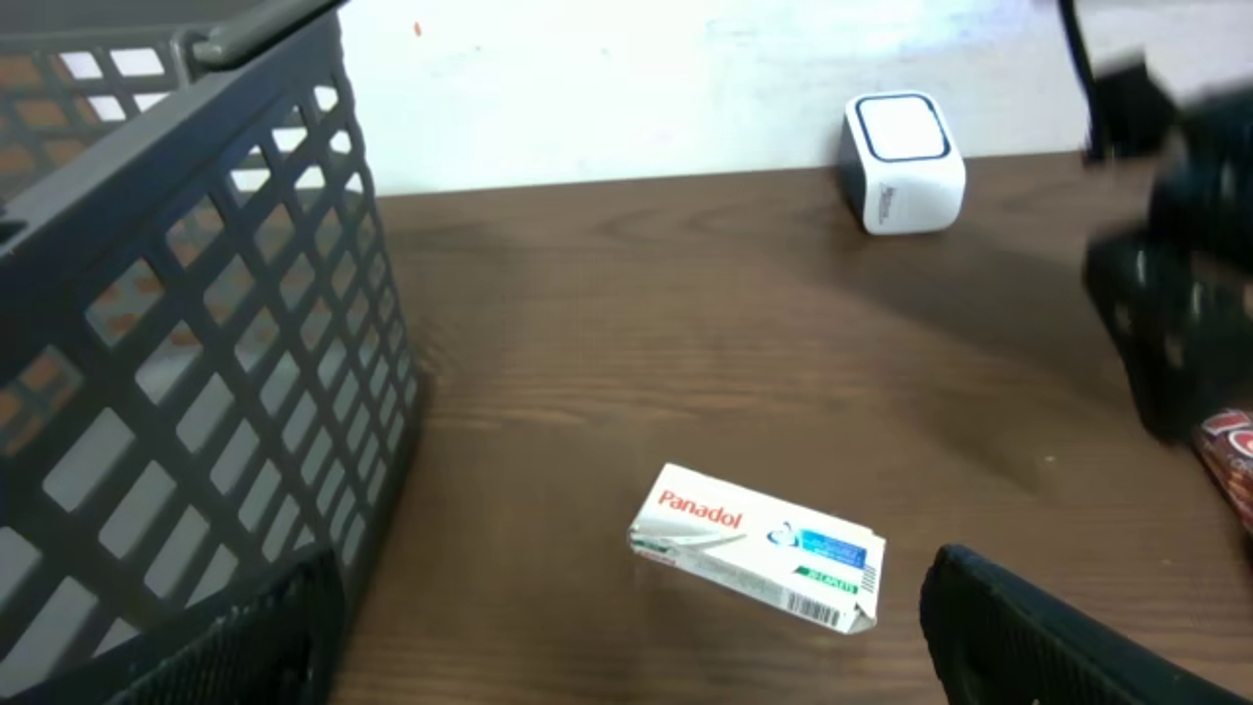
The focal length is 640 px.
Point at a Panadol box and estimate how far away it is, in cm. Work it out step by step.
Position in the image: (793, 557)
Opposite edges: (644, 501), (877, 589)
Apparent size = sqrt((877 - 644)^2 + (589 - 501)^2) = 249 px
Physical size: about 12.7 cm
Depth = focal length * physical size / apparent size = 640 * 12.7 / 249 = 32.6 cm
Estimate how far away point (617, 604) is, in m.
0.341
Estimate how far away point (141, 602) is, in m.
0.178
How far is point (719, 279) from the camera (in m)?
0.546
